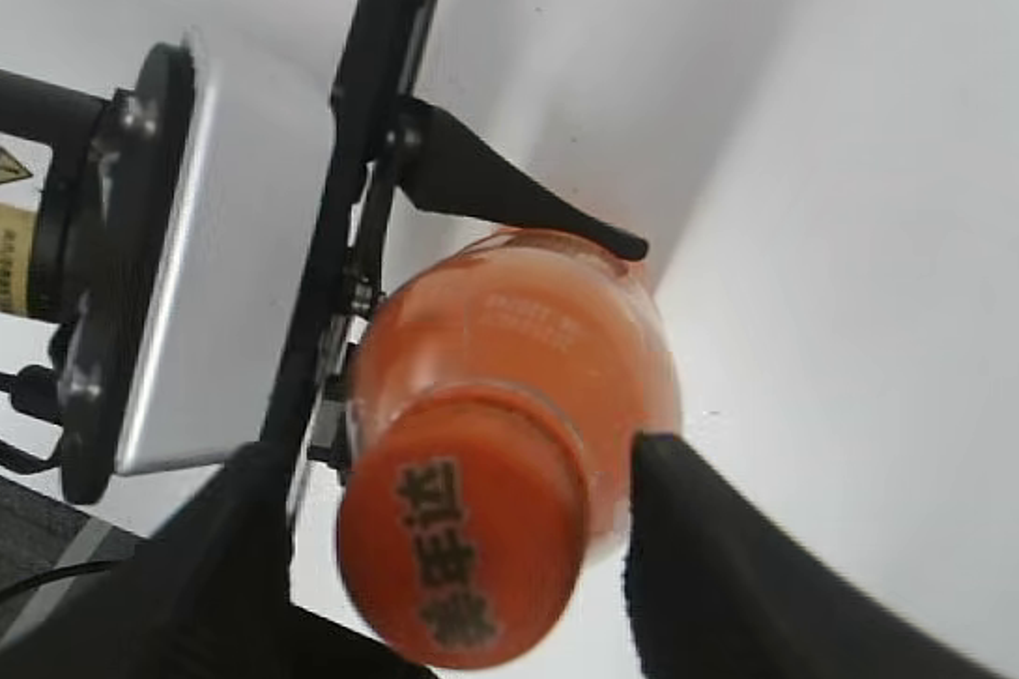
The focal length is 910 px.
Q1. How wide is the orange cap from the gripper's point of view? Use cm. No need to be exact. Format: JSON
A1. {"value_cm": 3}

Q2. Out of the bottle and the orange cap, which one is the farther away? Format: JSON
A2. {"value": "bottle"}

